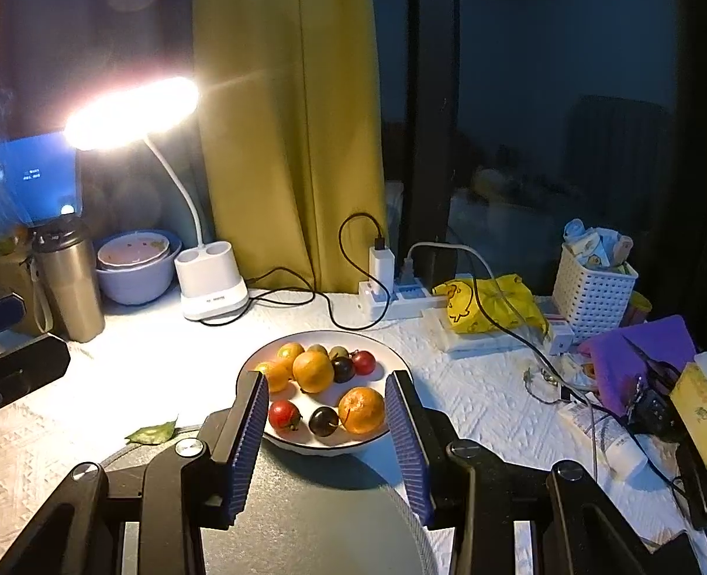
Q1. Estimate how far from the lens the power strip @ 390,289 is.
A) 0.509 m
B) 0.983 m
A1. A

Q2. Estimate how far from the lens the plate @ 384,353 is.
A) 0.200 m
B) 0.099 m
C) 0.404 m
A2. C

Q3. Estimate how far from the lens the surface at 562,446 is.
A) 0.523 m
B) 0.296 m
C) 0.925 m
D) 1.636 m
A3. B

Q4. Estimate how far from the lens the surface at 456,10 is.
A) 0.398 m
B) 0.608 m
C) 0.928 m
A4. A

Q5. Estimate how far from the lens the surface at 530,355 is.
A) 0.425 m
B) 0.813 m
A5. A

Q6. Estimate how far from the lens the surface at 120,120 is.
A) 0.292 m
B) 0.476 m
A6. A

